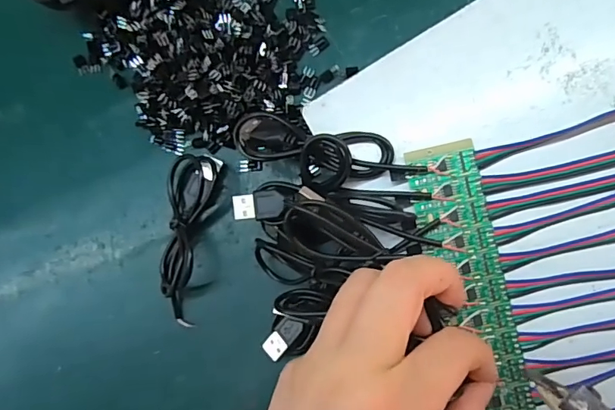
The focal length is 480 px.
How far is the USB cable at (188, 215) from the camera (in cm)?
26.5
